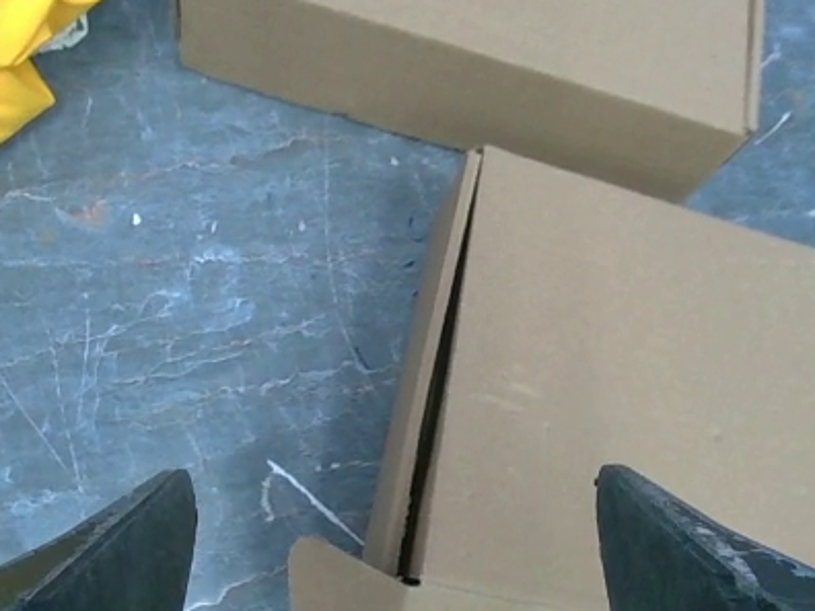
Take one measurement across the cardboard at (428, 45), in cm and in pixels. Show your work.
True size: about 26.8 cm
Opposite edges: (180, 45), (760, 45)
Size in the image = 760 - 180 = 580 px
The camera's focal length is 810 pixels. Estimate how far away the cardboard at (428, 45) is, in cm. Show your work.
Depth = focal length * true size / size in the image = 810 * 26.8 / 580 = 37.4 cm
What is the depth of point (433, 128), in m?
0.38
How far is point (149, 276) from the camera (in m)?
0.34
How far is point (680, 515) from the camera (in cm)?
11.6
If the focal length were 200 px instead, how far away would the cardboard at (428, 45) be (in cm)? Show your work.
Depth = focal length * true size / size in the image = 200 * 26.8 / 580 = 9.2 cm
